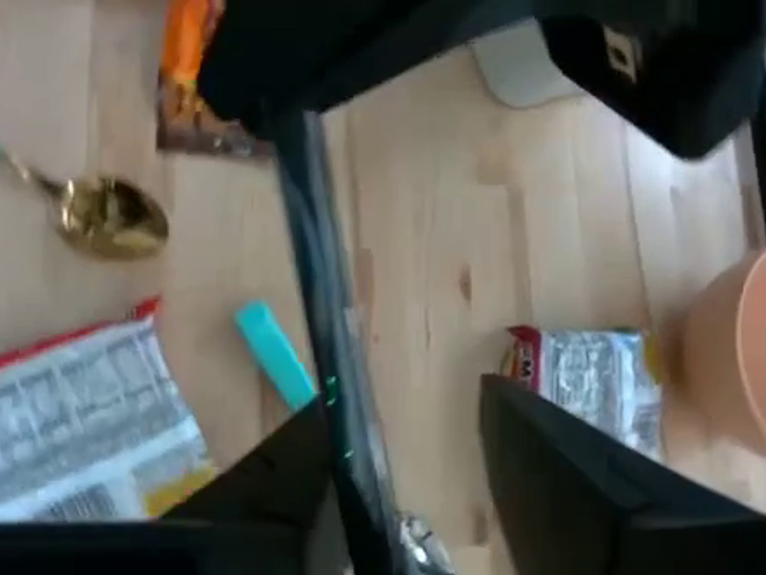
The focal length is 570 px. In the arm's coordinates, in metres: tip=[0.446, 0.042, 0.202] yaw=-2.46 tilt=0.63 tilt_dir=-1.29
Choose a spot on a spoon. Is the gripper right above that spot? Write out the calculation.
Spoon: at (108, 218)
Going straight down, the gripper lands at: (289, 424)
Offset right in the image ~ -0.094 m
Offset up in the image ~ 0.093 m
Image right, in the arm's axes = (cos(yaw), sin(yaw)) = (cos(-2.46), sin(-2.46)) = (-0.777, -0.630)
Image up, in the arm's axes = (-sin(yaw), cos(yaw)) = (0.630, -0.777)
Move = offset right * image right + offset up * image up = -0.094 * (-0.777, -0.630) + 0.093 * (0.630, -0.777) = (0.132, -0.013) m
Target = tip + move = (0.446, 0.042) + (0.132, -0.013) = (0.578, 0.029) m
Distance to move = sqrt(0.132**2 + (-0.013)**2) = 0.133 m
Lined up (within 0.02 m)? 0.133 >= 0.02, so no
